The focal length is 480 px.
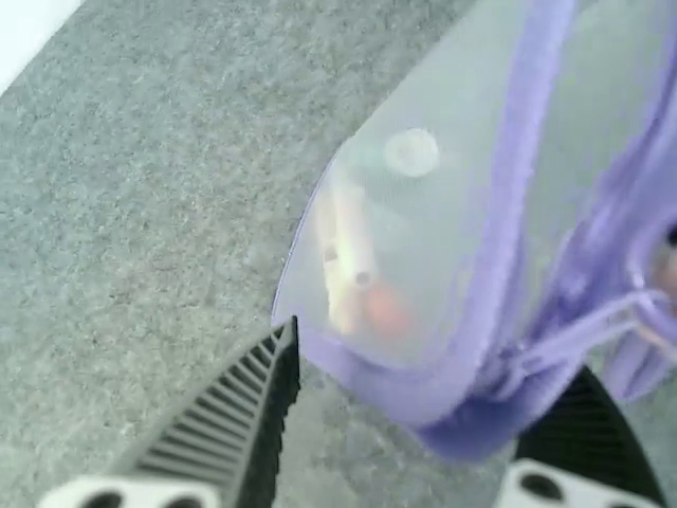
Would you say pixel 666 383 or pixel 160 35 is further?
pixel 160 35

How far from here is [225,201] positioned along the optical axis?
30.9 cm

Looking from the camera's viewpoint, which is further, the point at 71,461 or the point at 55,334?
the point at 55,334

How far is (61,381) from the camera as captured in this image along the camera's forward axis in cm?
29.8

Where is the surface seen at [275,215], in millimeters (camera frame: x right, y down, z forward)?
(-38, -24, 298)

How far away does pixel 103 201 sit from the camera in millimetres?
332

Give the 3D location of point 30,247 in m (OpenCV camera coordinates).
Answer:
(-0.214, -0.005, 0.335)

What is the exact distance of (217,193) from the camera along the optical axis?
313mm

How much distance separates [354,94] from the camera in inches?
12.19

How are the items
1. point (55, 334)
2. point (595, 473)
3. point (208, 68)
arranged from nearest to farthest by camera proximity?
point (595, 473) → point (55, 334) → point (208, 68)

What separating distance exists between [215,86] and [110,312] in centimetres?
17.0

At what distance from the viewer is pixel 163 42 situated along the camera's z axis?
0.362m

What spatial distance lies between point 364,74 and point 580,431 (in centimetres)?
27.2

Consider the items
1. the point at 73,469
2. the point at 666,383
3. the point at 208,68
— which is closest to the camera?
the point at 666,383

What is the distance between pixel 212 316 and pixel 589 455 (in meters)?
0.238

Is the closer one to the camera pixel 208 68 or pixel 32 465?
pixel 32 465

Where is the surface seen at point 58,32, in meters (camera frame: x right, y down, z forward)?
(-0.229, -0.183, 0.394)

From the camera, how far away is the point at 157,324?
0.966 ft

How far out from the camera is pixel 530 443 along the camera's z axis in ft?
0.282

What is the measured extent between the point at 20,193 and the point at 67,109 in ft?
0.236

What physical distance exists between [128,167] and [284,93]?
0.121 m

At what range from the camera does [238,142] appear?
0.320m

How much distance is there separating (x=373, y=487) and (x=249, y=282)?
0.132 metres
